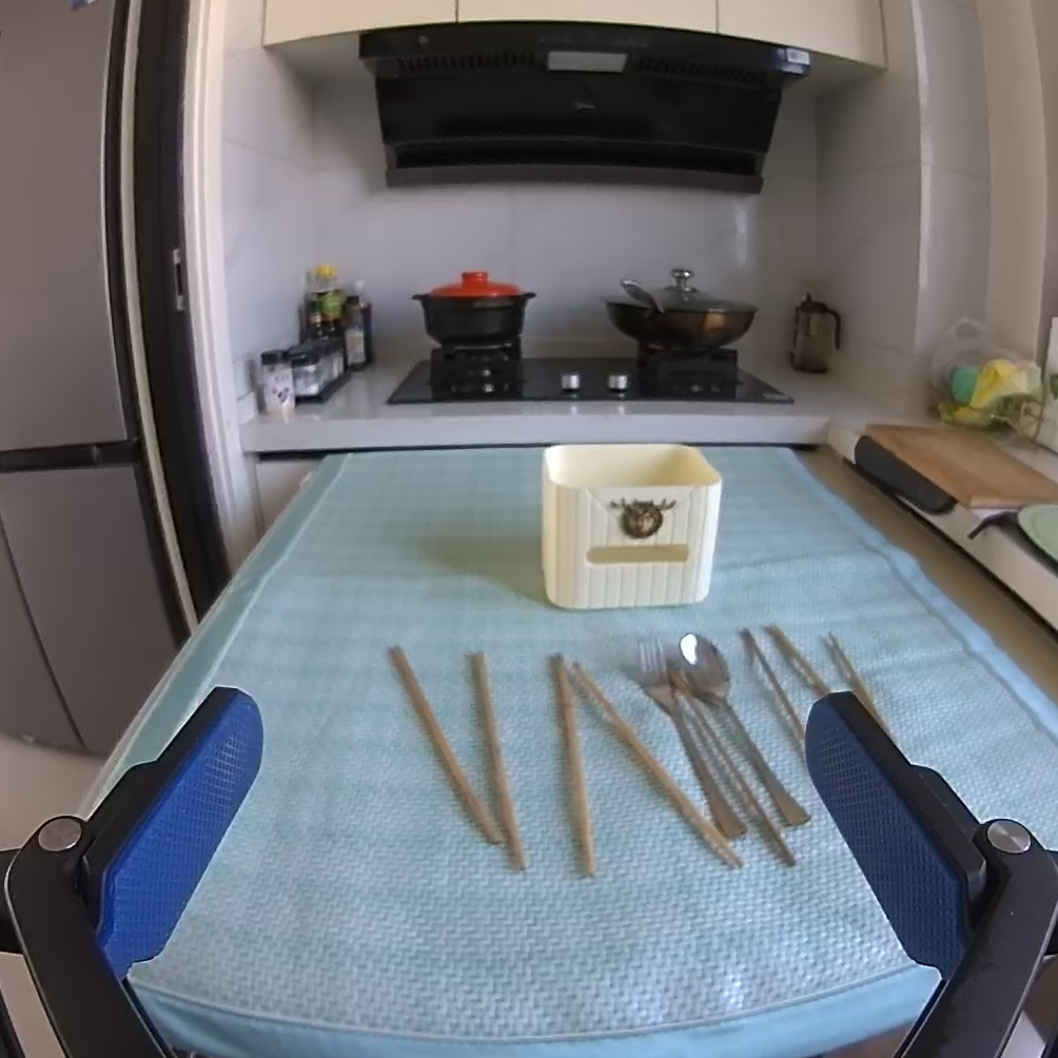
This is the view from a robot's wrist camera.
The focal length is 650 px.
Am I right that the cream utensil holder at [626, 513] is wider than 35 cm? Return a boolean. false
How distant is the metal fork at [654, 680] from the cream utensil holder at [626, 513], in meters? 0.151 m
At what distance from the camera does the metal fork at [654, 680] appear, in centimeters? 51.1 cm
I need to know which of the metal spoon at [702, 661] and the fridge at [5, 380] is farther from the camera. the fridge
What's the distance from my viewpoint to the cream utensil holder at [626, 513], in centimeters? 57.7 cm
